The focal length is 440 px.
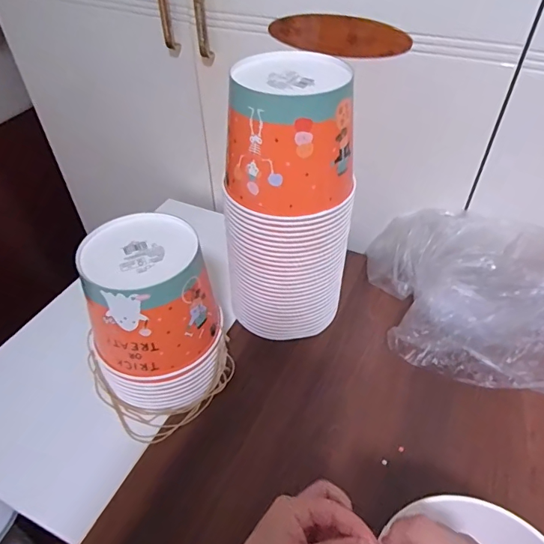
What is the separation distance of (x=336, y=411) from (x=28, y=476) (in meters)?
0.45

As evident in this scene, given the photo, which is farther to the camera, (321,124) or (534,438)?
(534,438)

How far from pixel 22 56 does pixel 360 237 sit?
892mm

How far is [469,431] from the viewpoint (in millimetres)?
543

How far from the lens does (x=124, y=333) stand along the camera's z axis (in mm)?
478

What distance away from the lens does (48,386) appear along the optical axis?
64.2 centimetres

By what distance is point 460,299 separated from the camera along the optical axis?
58.1 centimetres

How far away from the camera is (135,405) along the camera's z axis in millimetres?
555

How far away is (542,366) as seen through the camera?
563mm

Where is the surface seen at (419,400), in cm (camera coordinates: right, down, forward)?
(19.2, 16.8, 57.7)

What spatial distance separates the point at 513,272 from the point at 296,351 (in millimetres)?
308

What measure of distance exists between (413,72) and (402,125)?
0.08 metres

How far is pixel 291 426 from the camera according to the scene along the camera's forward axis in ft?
1.81

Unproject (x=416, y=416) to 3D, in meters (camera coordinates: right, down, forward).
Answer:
(0.184, 0.183, 0.561)

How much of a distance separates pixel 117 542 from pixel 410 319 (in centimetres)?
44.3

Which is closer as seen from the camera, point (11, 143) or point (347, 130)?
point (347, 130)

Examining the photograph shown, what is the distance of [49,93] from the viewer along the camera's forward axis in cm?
107.0

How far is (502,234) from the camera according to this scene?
1.925 ft

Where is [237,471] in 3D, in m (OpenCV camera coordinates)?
(-0.040, 0.230, 0.510)

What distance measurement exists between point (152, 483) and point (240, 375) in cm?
16.9

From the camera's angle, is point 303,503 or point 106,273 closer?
point 303,503

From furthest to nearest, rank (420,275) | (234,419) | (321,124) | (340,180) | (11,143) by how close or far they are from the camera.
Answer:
(11,143)
(420,275)
(234,419)
(340,180)
(321,124)

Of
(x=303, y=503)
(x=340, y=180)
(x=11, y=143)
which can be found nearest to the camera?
(x=303, y=503)
